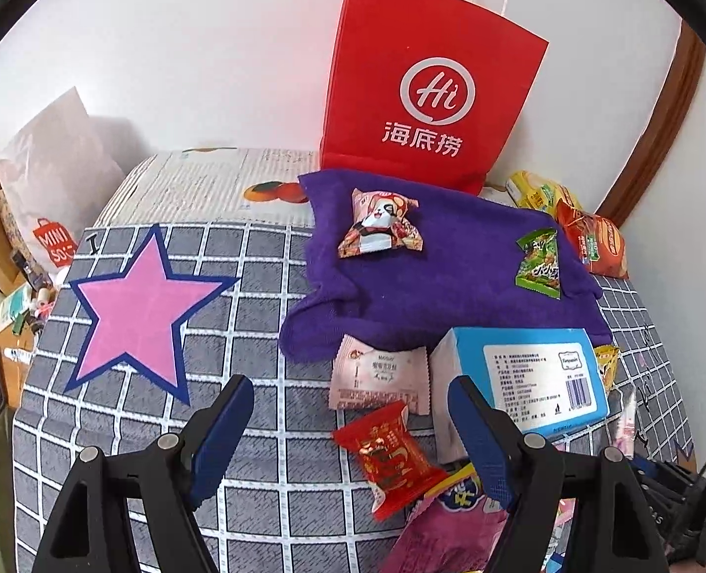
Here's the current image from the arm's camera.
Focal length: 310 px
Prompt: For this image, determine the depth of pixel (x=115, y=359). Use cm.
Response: Close to 18.9 cm.

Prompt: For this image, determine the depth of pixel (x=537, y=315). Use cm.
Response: Close to 29.9 cm.

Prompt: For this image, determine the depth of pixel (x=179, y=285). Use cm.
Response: Close to 24.5 cm.

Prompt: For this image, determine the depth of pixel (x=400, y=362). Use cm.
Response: Close to 21.8 cm.

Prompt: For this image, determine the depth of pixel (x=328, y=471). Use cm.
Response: Close to 17.7 cm.

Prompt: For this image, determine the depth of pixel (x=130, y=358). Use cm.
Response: Close to 19.3 cm.

